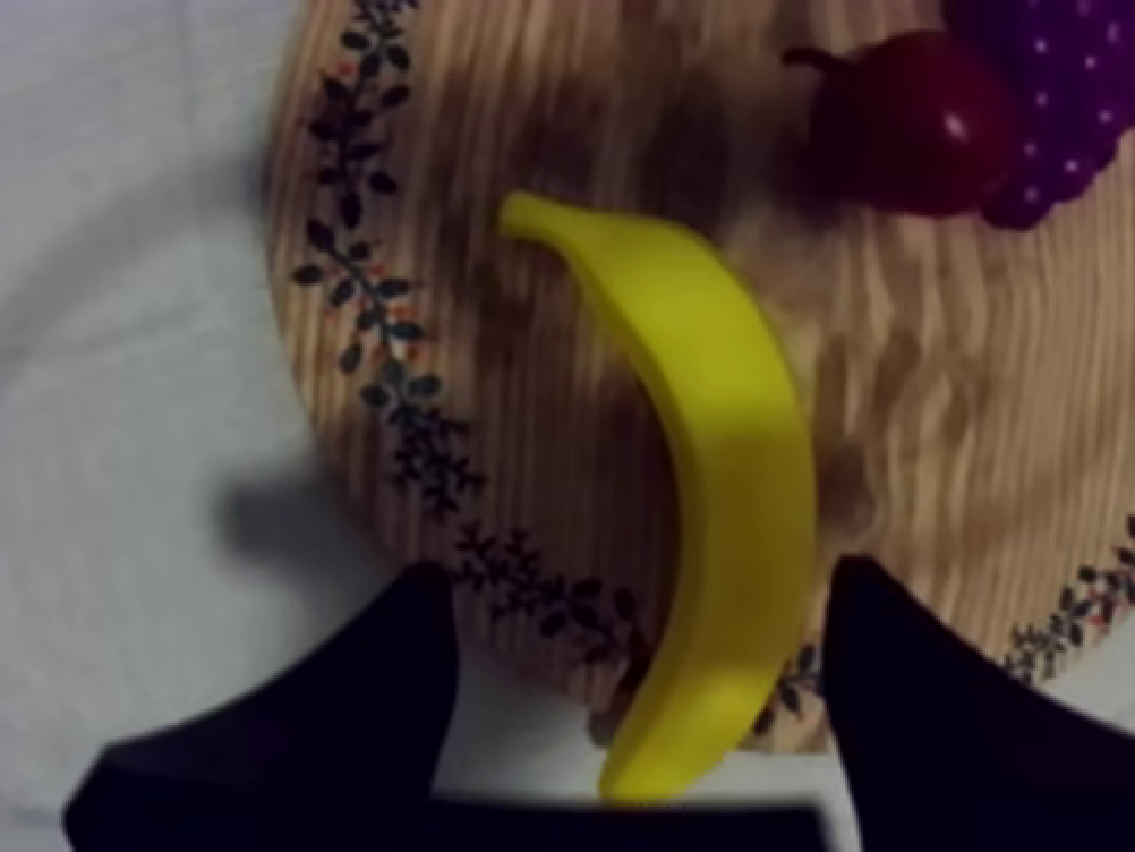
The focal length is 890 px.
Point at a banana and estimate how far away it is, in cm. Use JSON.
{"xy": [732, 431], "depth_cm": 18.4}
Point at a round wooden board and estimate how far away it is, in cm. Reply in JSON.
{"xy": [979, 431], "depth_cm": 23.5}
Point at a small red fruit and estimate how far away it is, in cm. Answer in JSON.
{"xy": [923, 128], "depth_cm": 18.9}
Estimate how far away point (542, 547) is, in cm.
20.7
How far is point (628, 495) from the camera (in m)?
0.213
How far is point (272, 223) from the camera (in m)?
0.185
